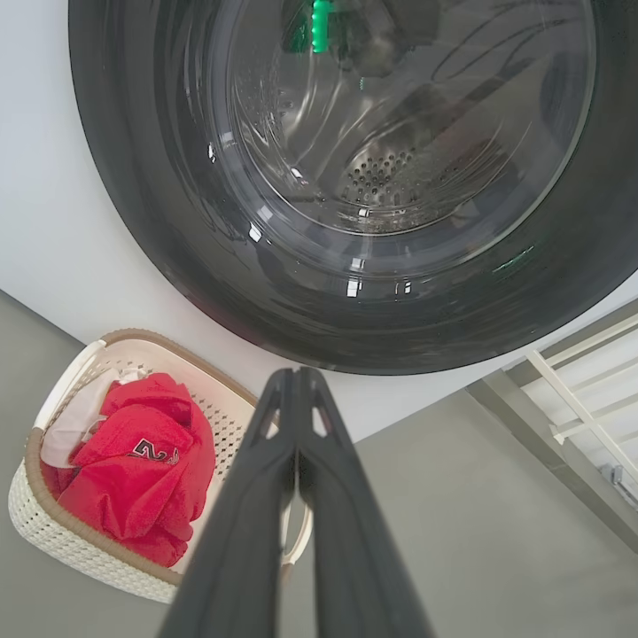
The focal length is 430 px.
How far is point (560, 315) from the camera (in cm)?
38.5
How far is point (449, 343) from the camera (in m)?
0.427
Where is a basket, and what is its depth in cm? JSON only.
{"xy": [131, 348], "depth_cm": 47.3}
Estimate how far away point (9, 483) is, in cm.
43.0
